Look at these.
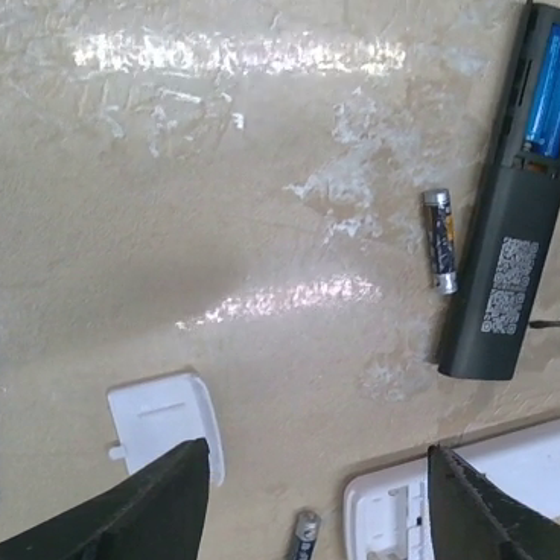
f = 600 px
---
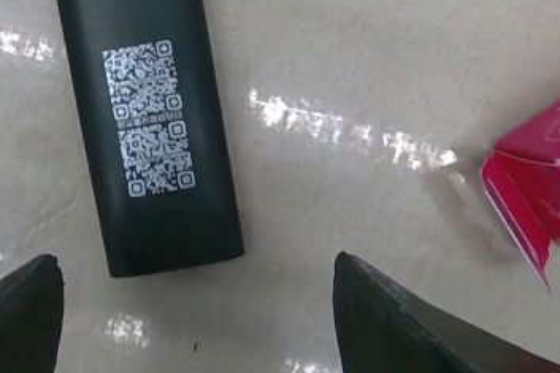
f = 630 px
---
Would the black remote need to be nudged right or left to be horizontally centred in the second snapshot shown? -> right
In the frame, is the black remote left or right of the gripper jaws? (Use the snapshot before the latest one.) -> right
